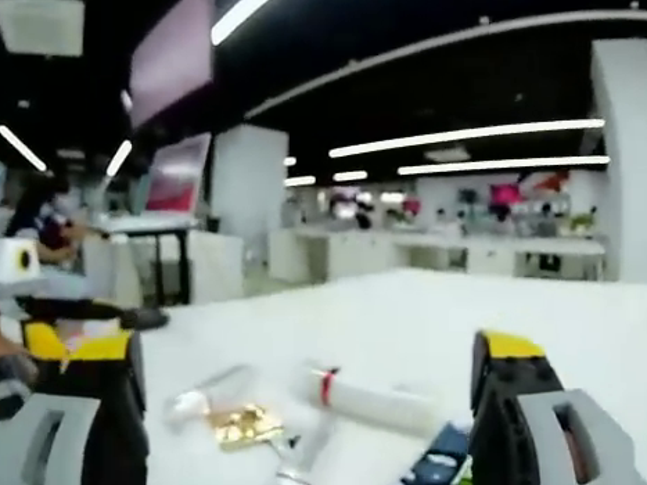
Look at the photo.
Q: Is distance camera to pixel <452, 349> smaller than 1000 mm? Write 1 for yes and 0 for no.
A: 1
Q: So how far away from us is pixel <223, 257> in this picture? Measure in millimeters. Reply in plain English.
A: The z-distance from the camera to pixel <223, 257> is 2077 mm.
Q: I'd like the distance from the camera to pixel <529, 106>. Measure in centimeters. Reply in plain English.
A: Measured from the camera, pixel <529, 106> is 296.3 cm away.
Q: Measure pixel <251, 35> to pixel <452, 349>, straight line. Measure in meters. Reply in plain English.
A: The vector from pixel <251, 35> to pixel <452, 349> has a length of 3.214 m.
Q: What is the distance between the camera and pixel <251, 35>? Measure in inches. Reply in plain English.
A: Seen from the camera, pixel <251, 35> lies at a depth of 96.2 in.
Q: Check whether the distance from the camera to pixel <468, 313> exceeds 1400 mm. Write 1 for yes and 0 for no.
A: 0
